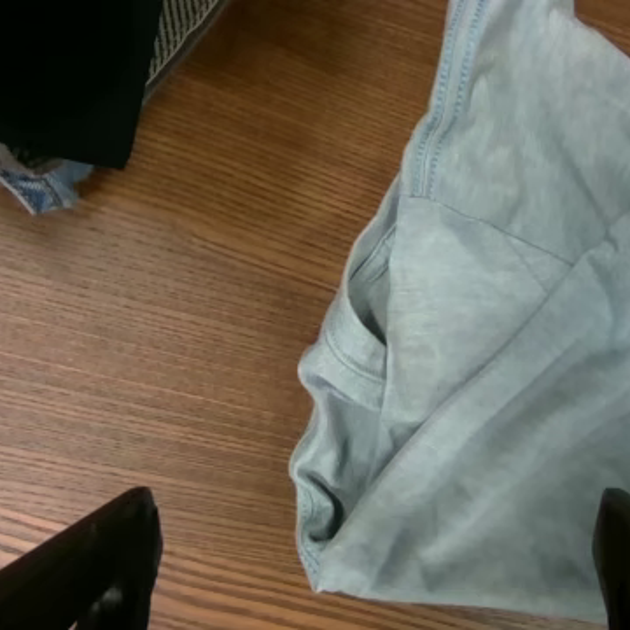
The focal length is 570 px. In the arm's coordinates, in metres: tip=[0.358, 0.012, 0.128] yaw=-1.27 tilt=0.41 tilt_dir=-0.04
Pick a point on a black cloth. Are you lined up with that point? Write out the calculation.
Black cloth: at (21, 70)
Where the gripper would land: (332, 380)
Error right in the image ~ -0.067 m
Error up in the image ~ 0.079 m
Image right, in the arm's axes = (cos(yaw), sin(yaw)) = (cos(-1.27), sin(-1.27)) = (0.296, -0.955)
Image up, in the arm's axes = (-sin(yaw), cos(yaw)) = (0.955, 0.296)
Move = error right * image right + error up * image up = -0.067 * (0.296, -0.955) + 0.079 * (0.955, 0.296) = (0.056, 0.087) m
Goal = tip + move = (0.358, 0.012) + (0.056, 0.087) = (0.414, 0.099) m
Distance to move = sqrt(0.056**2 + 0.087**2) = 0.103 m
Lined up (within 0.02 m)? 0.103 >= 0.02, so no
